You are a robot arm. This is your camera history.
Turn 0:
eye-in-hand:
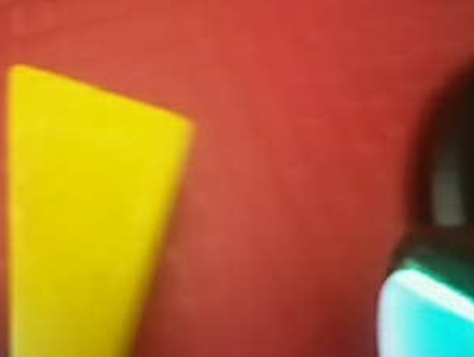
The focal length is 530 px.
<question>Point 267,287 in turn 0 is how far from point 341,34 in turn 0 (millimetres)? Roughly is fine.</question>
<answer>About 59 millimeters</answer>
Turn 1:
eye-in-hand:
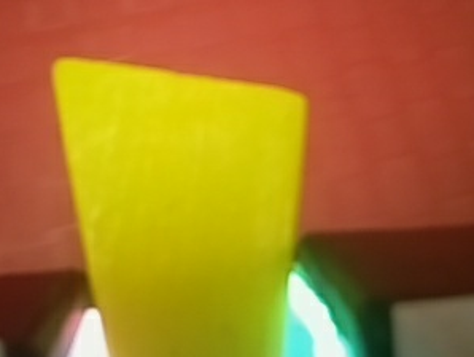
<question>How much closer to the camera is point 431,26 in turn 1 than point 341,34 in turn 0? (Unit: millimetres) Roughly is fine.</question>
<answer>23 millimeters</answer>
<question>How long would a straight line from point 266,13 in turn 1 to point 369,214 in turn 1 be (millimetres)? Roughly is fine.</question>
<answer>About 39 millimeters</answer>
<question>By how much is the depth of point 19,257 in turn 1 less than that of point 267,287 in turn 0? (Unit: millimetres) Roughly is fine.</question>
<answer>23 millimeters</answer>
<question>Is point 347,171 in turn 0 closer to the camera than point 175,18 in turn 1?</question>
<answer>No</answer>
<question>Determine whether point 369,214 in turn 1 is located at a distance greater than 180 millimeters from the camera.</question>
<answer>No</answer>
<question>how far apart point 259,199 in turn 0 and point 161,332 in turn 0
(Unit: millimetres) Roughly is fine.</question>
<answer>About 31 millimeters</answer>
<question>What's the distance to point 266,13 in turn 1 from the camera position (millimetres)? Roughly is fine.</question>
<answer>About 93 millimeters</answer>
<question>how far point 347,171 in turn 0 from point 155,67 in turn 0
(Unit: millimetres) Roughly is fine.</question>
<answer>About 46 millimeters</answer>
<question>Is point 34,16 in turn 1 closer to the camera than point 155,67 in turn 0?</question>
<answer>Yes</answer>
